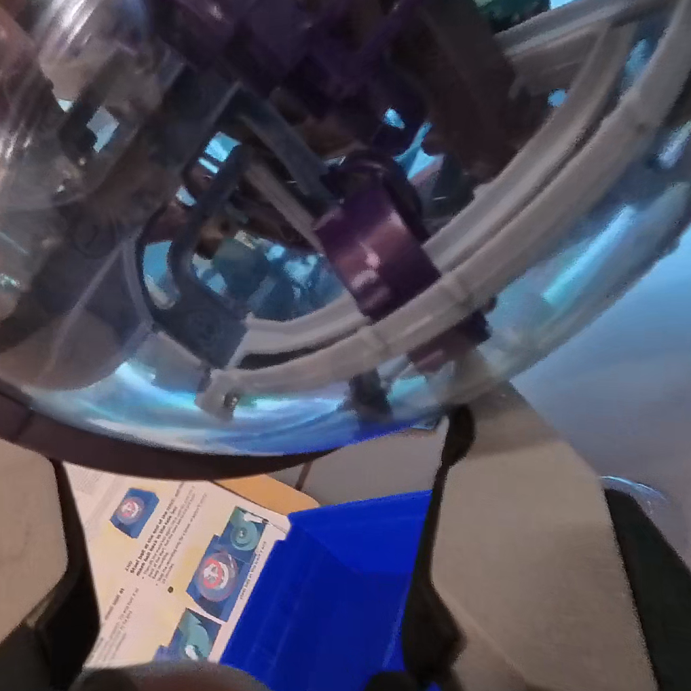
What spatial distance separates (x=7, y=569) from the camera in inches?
2.49

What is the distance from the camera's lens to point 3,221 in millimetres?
63

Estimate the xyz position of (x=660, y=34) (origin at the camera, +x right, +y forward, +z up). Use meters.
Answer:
(0.034, 0.073, 0.034)

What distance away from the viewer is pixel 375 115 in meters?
0.072

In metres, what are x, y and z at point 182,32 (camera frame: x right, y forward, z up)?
(-0.019, 0.061, 0.034)

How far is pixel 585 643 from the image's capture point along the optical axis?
0.067 metres

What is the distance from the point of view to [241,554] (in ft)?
1.980

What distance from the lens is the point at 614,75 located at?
0.074 meters

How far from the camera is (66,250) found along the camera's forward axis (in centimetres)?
6.7

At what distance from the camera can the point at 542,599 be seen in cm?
7.2

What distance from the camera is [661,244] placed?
89 millimetres
